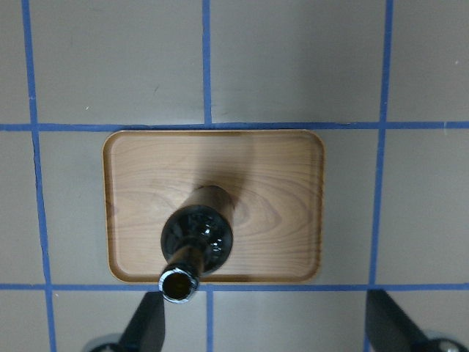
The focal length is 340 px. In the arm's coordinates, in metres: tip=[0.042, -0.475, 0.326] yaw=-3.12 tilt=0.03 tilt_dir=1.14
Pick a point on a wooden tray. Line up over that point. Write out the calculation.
Wooden tray: pixel (271, 170)
Going straight down, the gripper lands at: (248, 187)
Offset right in the picture: about 0.033 m
Offset up in the picture: about 0.023 m
Picture right, in the arm's axes = (cos(yaw), sin(yaw)) = (cos(-3.12), sin(-3.12)) = (-1.000, -0.022)
Picture up, in the arm's axes = (-sin(yaw), cos(yaw)) = (0.022, -1.000)
Move = offset right * picture right + offset up * picture up = 0.033 * (-1.000, -0.022) + 0.023 * (0.022, -1.000) = (-0.032, -0.024) m
Target = tip + move = (0.042, -0.475) + (-0.032, -0.024) = (0.010, -0.499) m
Distance to move = sqrt((-0.032)^2 + (-0.024)^2) = 0.040 m
Lined up before moving (within 0.02 m)? 0.040 >= 0.02, so no
